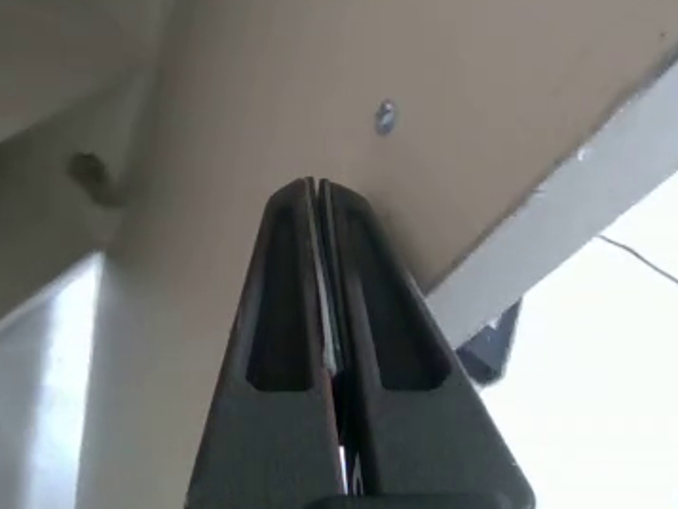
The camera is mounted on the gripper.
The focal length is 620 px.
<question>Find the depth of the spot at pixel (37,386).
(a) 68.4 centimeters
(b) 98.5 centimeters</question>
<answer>(a) 68.4 centimeters</answer>
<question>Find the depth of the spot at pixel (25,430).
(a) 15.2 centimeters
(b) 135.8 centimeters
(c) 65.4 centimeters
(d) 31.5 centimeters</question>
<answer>(c) 65.4 centimeters</answer>
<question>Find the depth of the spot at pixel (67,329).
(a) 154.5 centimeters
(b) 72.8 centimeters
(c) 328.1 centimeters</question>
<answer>(b) 72.8 centimeters</answer>
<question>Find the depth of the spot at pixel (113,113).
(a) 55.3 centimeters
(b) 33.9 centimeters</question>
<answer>(a) 55.3 centimeters</answer>
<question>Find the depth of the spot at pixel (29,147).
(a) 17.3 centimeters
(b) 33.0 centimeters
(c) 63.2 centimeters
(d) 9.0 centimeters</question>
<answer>(c) 63.2 centimeters</answer>
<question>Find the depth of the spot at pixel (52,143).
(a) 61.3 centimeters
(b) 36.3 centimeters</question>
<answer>(a) 61.3 centimeters</answer>
